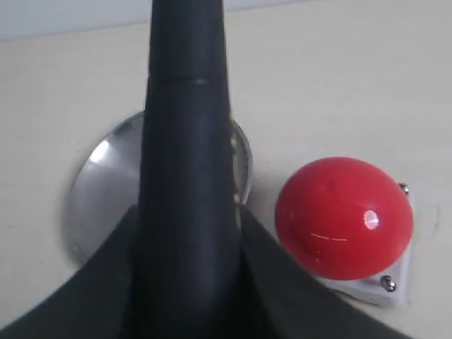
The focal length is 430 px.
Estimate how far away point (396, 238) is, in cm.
28.2
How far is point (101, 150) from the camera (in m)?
0.499
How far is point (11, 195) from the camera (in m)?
0.533
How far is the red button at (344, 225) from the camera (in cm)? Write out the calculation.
Actual size ~ 8.3 cm
Endpoints: (344, 157), (344, 280)
Size in pixels = 280 - 157 = 123 px
Distance from the camera = focal length * actual size / size in pixels = 430 * 8.3 / 123 = 29.0 cm
